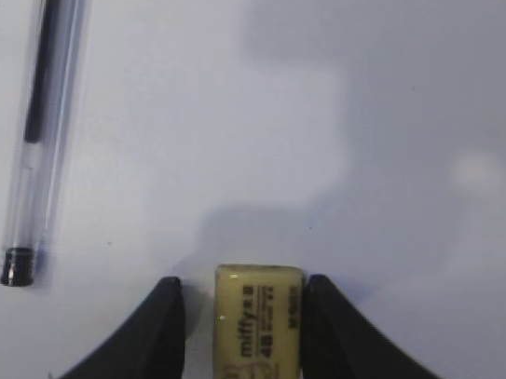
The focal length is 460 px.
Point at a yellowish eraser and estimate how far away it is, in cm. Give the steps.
Pixel: (257, 334)
Edge pixels: (213, 332), (299, 335)
Size in pixels = √((299 − 213)² + (335 − 332)²) = 86 px
True size ≈ 2.1 cm
Depth = focal length × true size / size in pixels = 460 × 2.1 / 86 = 11.2 cm
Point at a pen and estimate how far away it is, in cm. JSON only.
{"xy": [43, 139], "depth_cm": 12.5}
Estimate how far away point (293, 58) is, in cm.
12.3
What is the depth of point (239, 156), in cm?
12.4
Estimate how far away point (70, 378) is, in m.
0.075
